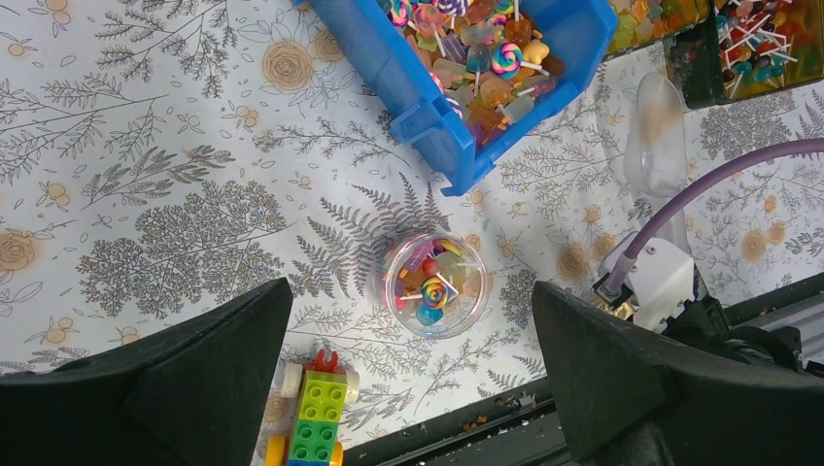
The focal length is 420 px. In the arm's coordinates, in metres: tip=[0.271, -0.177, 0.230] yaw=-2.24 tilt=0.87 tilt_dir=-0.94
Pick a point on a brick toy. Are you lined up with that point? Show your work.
Brick toy: at (313, 422)
Where the gripper would land if it went straight down: (333, 247)
Gap right in the image: about -0.022 m
Gap up in the image: about -0.131 m
Image right, in the arm's axes = (cos(yaw), sin(yaw)) = (cos(-2.24), sin(-2.24)) = (-0.620, -0.784)
Image up, in the arm's axes = (-sin(yaw), cos(yaw)) = (0.784, -0.620)
Move = gap right * image right + gap up * image up = -0.022 * (-0.620, -0.784) + (-0.131) * (0.784, -0.620) = (-0.089, 0.098) m
Goal = tip + move = (0.271, -0.177) + (-0.089, 0.098) = (0.182, -0.079) m
Length of the move = sqrt((-0.089)^2 + 0.098^2) = 0.132 m
Lined up (within 0.02 m)? 0.132 >= 0.02, so no
